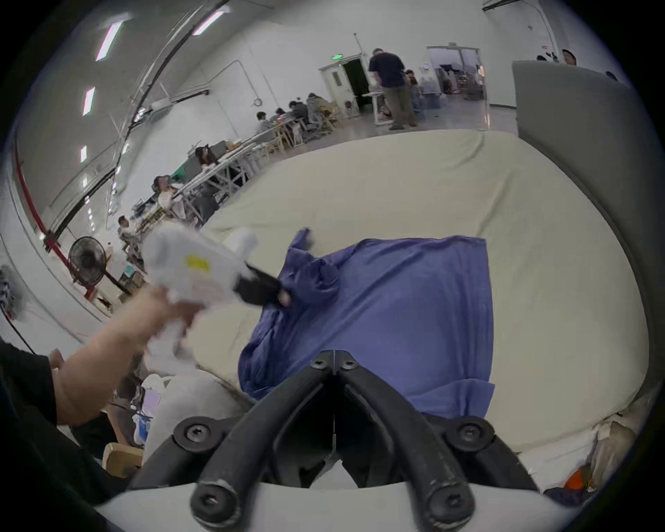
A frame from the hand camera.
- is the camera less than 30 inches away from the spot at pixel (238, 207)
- no
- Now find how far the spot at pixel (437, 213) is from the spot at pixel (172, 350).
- about 23.7 inches
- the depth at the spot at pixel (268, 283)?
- about 10.7 inches
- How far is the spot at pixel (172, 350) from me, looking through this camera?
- about 7.5 inches
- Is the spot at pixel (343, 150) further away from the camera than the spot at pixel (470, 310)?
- yes
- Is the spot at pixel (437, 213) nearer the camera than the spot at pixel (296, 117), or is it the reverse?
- the spot at pixel (437, 213)
